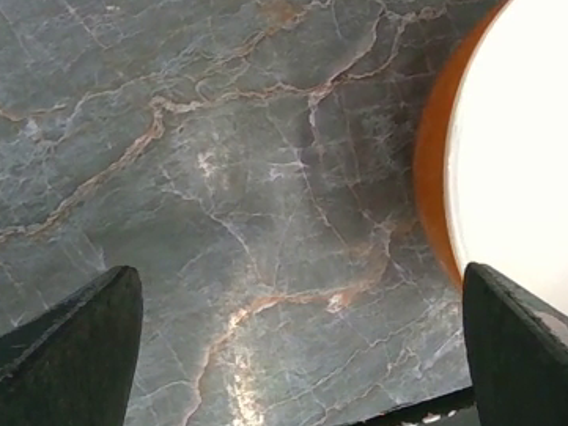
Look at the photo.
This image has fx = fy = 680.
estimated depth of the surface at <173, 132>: 19.5 cm
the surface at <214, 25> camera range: 19.6 cm
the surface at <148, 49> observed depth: 19.0 cm
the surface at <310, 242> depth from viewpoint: 21.5 cm
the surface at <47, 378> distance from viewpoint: 9.6 cm
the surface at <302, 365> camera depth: 21.8 cm
